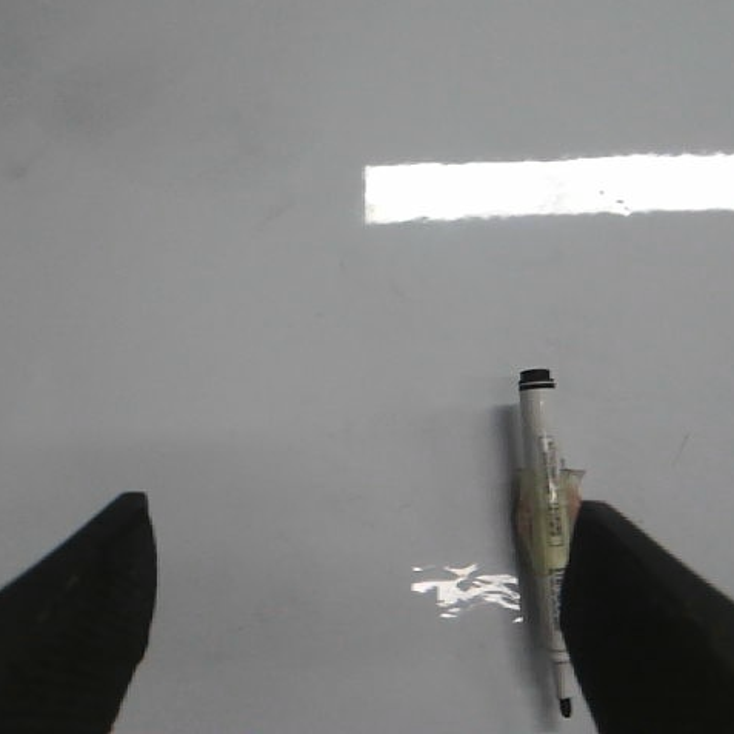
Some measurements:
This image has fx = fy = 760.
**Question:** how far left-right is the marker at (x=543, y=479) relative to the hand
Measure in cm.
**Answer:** right by 7.8

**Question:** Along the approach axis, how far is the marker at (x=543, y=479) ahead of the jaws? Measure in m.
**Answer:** 0.177

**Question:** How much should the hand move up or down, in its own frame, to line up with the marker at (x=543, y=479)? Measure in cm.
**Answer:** down by 9.6

